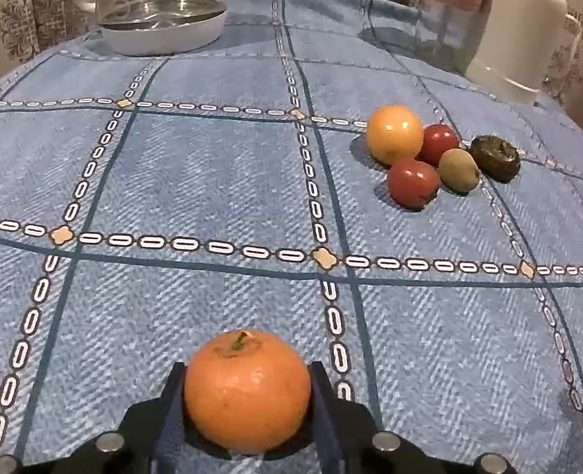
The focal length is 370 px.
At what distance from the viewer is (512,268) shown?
0.18 metres

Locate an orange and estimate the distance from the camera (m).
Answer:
[248,392], 0.090 m

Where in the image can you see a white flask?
[519,15]

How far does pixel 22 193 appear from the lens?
0.16m

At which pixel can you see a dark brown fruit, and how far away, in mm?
(497,158), 240 mm

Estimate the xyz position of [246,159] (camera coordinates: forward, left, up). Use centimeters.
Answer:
(21.3, 2.6, 4.6)

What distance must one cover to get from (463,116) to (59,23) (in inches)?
22.72

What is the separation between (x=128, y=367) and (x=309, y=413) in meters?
0.07

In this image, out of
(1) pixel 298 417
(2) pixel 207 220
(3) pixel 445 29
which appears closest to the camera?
(1) pixel 298 417

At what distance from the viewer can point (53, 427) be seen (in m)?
0.09

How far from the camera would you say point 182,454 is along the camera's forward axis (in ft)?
0.33

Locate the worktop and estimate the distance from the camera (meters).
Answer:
(191, 182), 0.193 meters

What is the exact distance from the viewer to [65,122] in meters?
0.21

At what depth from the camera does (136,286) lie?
14.4 centimetres

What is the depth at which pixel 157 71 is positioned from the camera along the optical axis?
29.1cm

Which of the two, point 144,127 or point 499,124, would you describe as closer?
point 144,127

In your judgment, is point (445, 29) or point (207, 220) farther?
point (445, 29)

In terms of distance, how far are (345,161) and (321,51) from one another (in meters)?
0.21

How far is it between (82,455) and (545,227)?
0.932 feet

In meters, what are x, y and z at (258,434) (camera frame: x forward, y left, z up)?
(0.090, 0.008, -0.054)

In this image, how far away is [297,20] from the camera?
0.44 metres
